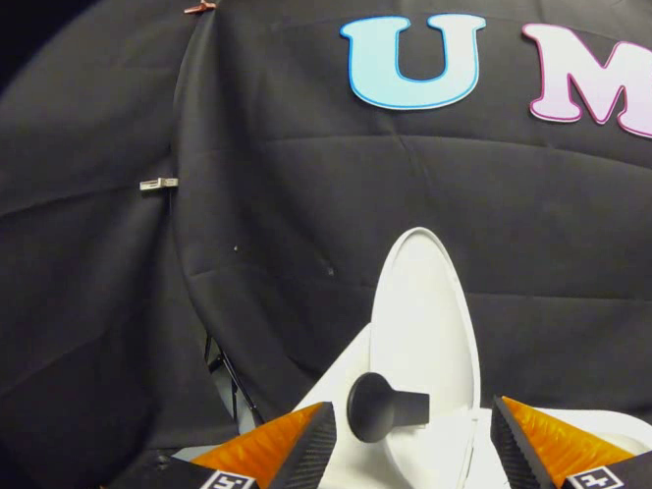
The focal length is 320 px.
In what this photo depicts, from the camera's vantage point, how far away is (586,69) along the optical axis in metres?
0.443

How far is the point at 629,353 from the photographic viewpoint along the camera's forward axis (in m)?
0.531

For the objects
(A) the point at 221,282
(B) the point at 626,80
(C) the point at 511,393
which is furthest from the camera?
(A) the point at 221,282

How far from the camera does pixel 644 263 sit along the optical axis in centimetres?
48.4

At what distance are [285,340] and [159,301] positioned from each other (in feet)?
1.448

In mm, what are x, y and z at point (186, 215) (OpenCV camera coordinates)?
(-428, -107, 907)

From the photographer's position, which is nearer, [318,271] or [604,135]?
[604,135]

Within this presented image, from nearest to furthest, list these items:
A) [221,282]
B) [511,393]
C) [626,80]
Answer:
[626,80], [511,393], [221,282]

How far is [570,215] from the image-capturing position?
1.832 ft

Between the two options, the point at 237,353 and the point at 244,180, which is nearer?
the point at 244,180

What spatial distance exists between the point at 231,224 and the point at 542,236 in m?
0.824

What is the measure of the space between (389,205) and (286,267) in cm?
34.6

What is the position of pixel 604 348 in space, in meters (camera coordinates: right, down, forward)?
(0.716, 0.304, 0.567)

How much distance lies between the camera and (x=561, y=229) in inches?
22.57

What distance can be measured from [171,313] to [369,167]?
0.790m

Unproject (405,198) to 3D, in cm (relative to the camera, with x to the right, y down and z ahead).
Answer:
(17.4, -12.1, 70.7)

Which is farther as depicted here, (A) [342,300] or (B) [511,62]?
(A) [342,300]

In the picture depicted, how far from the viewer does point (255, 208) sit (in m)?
0.876

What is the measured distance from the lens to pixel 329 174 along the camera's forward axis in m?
0.761

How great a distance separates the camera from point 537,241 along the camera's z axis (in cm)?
60.3

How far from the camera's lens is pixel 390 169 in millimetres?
704

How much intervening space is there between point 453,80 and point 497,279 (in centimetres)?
54.6

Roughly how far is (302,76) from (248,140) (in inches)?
9.43
